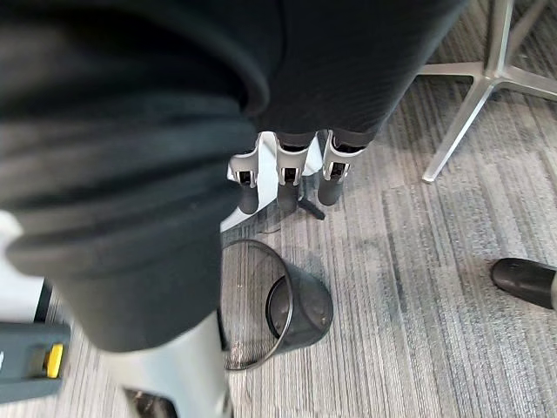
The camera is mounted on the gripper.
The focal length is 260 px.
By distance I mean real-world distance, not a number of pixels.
Operator: distance between the spot at pixel <506, 136> and the spot at pixel <271, 111>? Roughly is fine. Answer in a sentence.
Robot: Taking depth into account, the spot at pixel <506, 136> and the spot at pixel <271, 111> are 26 inches apart.
Operator: Estimate the distance from the camera to the spot at pixel <506, 136>. Roughly is fine. Answer in a sentence.
Robot: The image puts the spot at pixel <506, 136> at a depth of 20 inches.
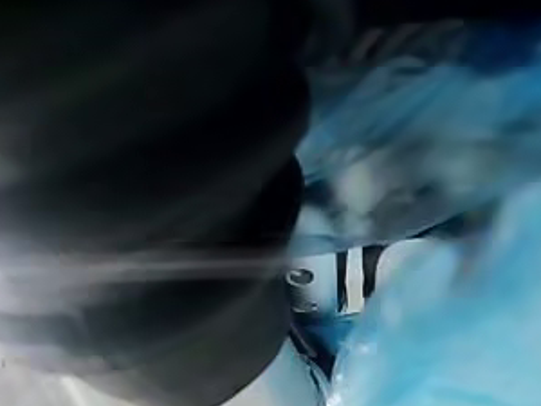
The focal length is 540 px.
Operator: distance between the spot at pixel <118, 273> and the spot at pixel <527, 405>? Roughly is fine. Answer in a sentence.
Robot: Taking depth into account, the spot at pixel <118, 273> and the spot at pixel <527, 405> are 3 inches apart.
Operator: Estimate the distance from the camera to the spot at pixel <300, 287>. Roughly is fine. Answer in a sentence.
Robot: The image puts the spot at pixel <300, 287> at a depth of 4 inches.
